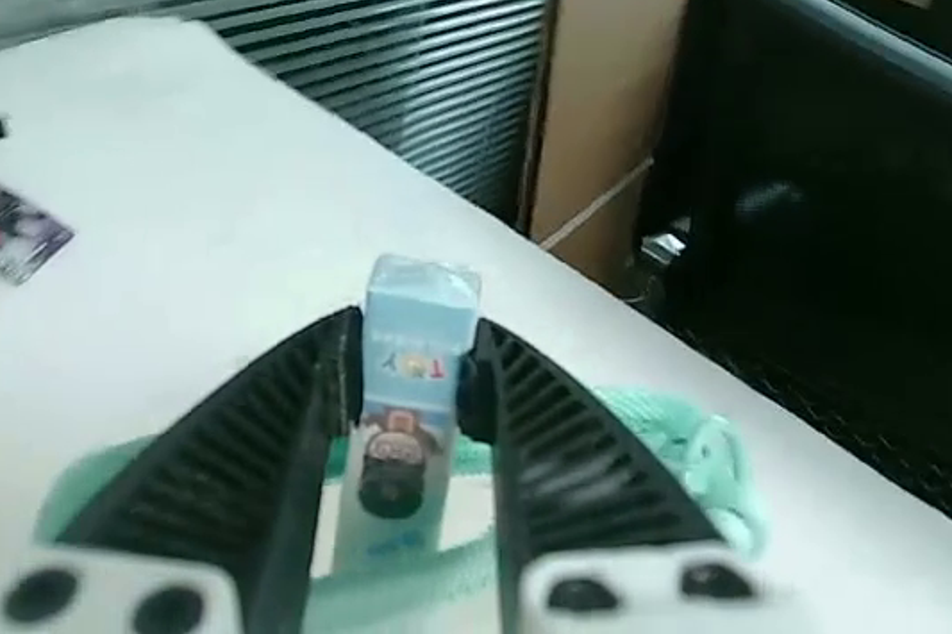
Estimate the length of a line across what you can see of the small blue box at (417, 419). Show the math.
Physical size: about 1.6 cm
Edges: (361, 412), (456, 425)
Size in pixels = sqrt((456 - 361)^2 + (425 - 412)^2) = 96 px
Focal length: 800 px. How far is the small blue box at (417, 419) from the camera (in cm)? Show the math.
Depth = focal length * physical size / size in pixels = 800 * 1.6 / 96 = 13.3 cm
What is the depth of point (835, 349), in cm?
55.3
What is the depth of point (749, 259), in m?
0.596
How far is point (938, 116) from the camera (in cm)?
39.9
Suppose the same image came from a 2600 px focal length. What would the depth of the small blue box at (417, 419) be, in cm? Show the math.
Depth = focal length * physical size / size in pixels = 2600 * 1.6 / 96 = 43.3 cm
